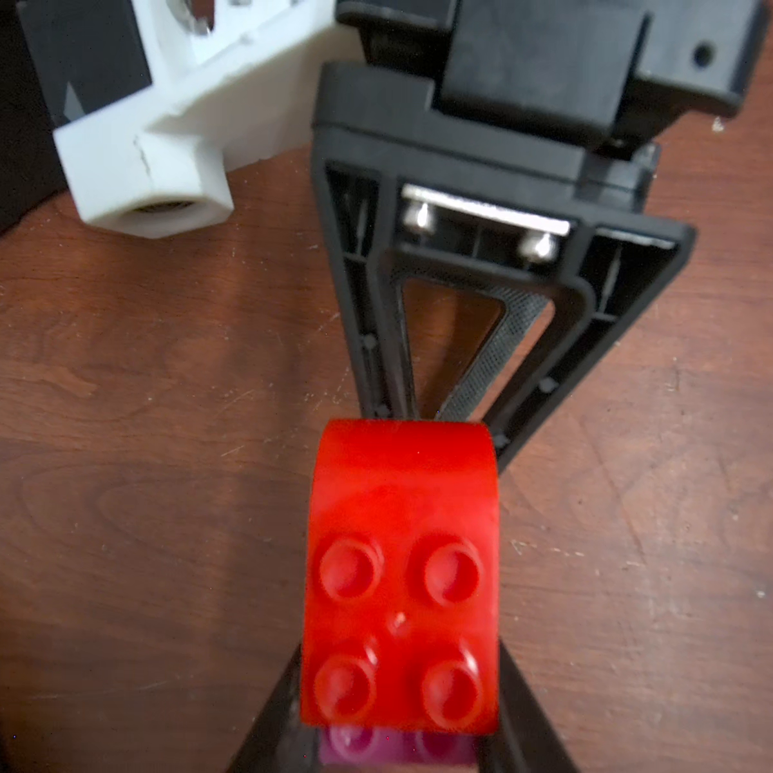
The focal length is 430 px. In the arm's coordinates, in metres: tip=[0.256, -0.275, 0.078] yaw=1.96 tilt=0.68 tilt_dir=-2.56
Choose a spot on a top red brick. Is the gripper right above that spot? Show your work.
Top red brick: pixel (399, 535)
Where the gripper would land: (403, 642)
Offset right in the image: about 0.004 m
Offset up in the image: about 0.024 m
Image right, in the arm's axes = (cos(yaw), sin(yaw)) = (cos(1.96), sin(1.96)) = (-0.379, 0.925)
Image up, in the arm's axes = (-sin(yaw), cos(yaw)) = (-0.925, -0.379)
Move = offset right * image right + offset up * image up = 0.004 * (-0.379, 0.925) + 0.024 * (-0.925, -0.379) = (-0.024, -0.005) m
Goal = tip + move = (0.256, -0.275) + (-0.024, -0.005) = (0.232, -0.280) m
Distance to move = sqrt((-0.024)^2 + (-0.005)^2) = 0.025 m
Lined up (within 0.02 m)? 0.025 >= 0.02, so no
